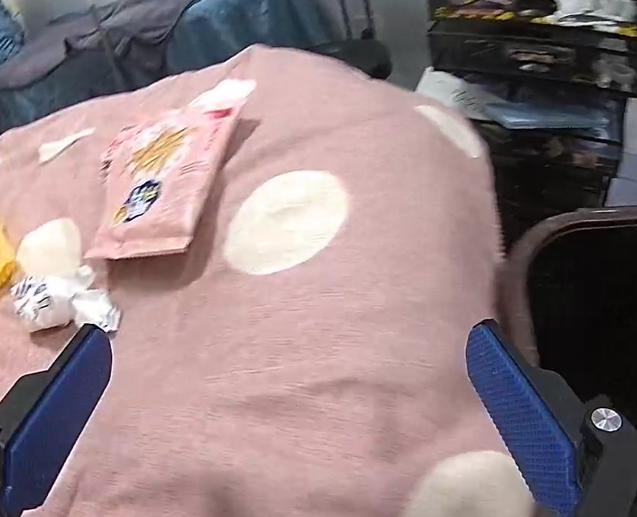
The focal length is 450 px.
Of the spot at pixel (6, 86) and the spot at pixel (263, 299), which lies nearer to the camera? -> The spot at pixel (263, 299).
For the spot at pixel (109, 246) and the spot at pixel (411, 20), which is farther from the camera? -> The spot at pixel (411, 20).
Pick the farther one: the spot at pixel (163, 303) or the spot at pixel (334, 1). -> The spot at pixel (334, 1).
